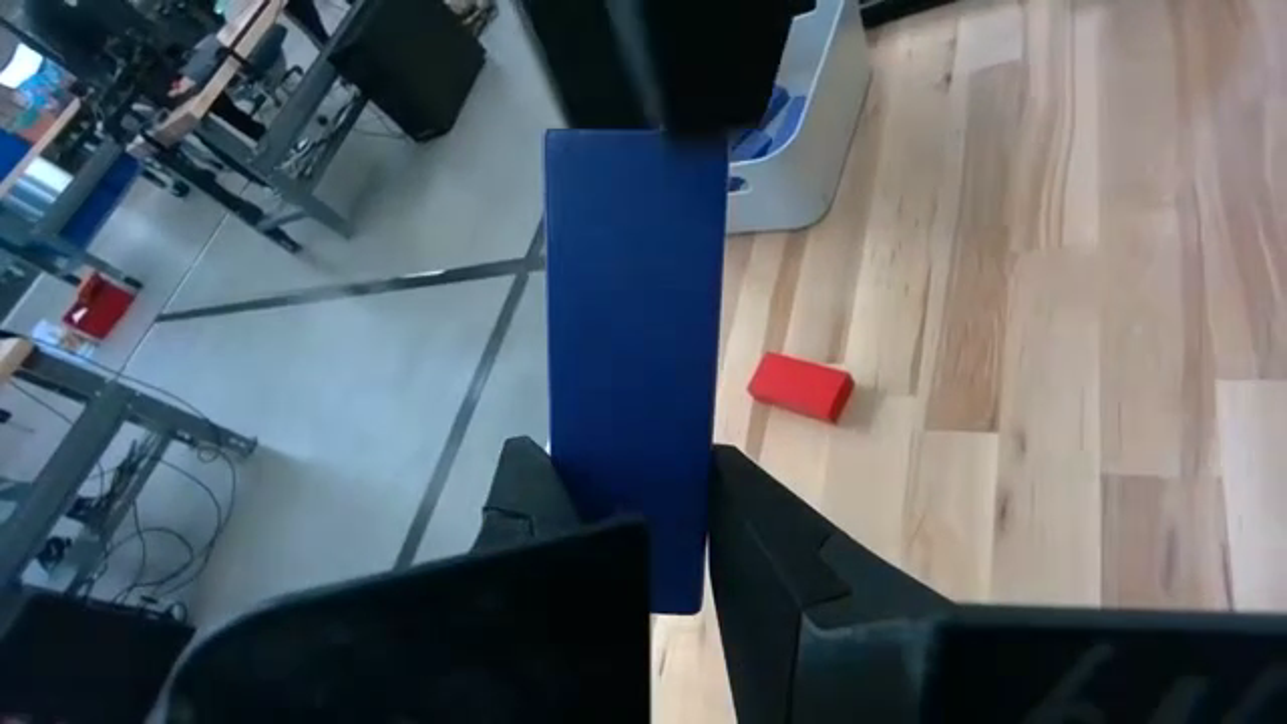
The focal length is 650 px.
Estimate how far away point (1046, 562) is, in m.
0.296
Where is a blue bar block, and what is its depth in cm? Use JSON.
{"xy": [636, 192], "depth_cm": 8.2}
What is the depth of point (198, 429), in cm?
261.7
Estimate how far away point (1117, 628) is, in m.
0.034
